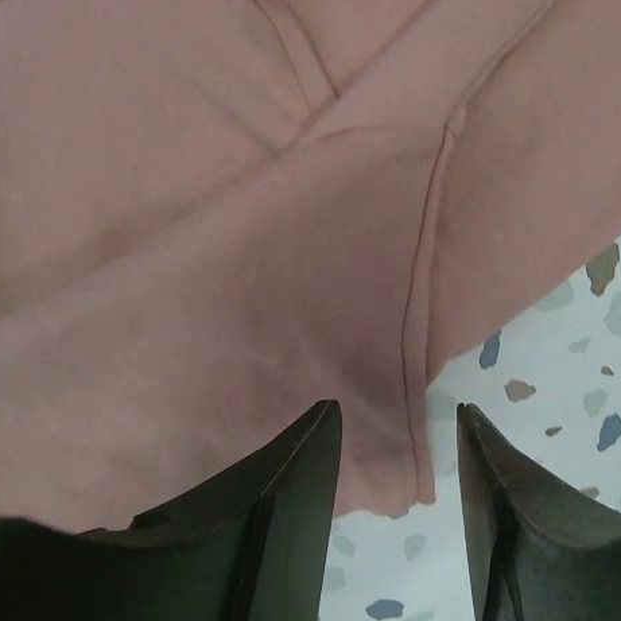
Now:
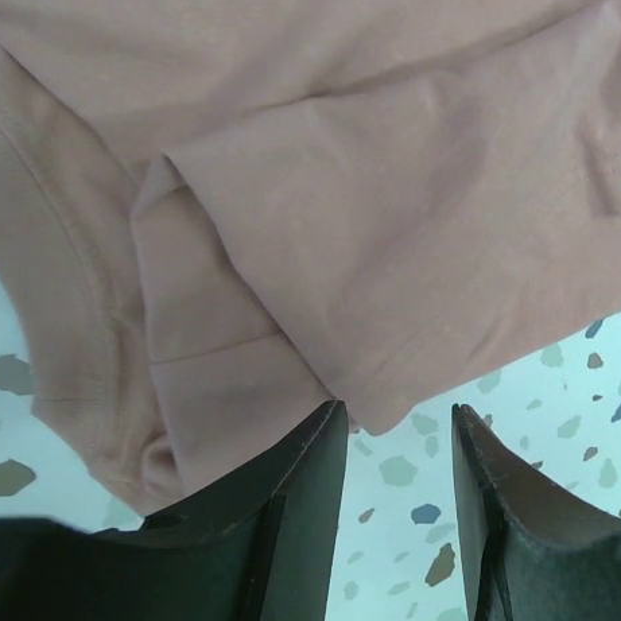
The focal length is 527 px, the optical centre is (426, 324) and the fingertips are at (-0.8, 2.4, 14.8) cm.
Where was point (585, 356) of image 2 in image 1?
[499, 390]
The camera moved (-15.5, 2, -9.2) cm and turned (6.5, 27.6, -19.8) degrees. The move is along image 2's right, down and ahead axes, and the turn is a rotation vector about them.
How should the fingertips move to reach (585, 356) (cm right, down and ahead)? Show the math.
Match in image 1: (499, 390)
Lens distortion: small
With the camera's turn undone = (499, 390) rotated by (-6.5, -27.6, 19.8) degrees = (200, 434)
Parallax in x = 200 - 585 = -385 px
Pixels from centre = 200 - 426 = -226 px
Depth = (focal length * move right - pixels from centre * move ahead) / parallax = (527 * (-15.5) - (-226) * (-9.2)) / (-385) = (-8168.5 - 2079.2) / (-385) = -10247.7 / (-385) = 26.6 cm
Right of the camera = (x - centre x) * depth / focal length = (585 - 426) * 26.6 / 527 = 8.0 cm
Down from the camera = (y - centre y) * depth / focal length = (356 - 324) * 26.6 / 527 = 1.6 cm
From the fingertips = (right, down, depth) - fingertips = (8.0, 1.6, 26.6) - (-0.8, 2.4, 14.8) = (8.8, -0.8, 11.8) cm
Between the fingers? no
